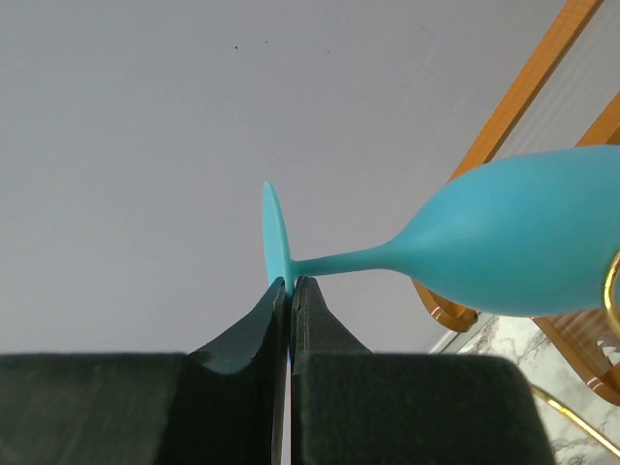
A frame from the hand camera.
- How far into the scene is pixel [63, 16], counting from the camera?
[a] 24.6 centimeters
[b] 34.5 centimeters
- [b] 34.5 centimeters
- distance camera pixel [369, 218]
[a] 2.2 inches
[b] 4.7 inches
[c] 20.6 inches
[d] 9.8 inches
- [c] 20.6 inches
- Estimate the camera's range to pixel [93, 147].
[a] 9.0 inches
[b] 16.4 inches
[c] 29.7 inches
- [b] 16.4 inches
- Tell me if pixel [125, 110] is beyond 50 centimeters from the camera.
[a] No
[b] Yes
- [a] No
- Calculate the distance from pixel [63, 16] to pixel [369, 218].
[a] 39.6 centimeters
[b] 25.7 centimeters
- [a] 39.6 centimeters
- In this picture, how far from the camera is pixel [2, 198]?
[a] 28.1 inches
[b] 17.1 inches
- [b] 17.1 inches
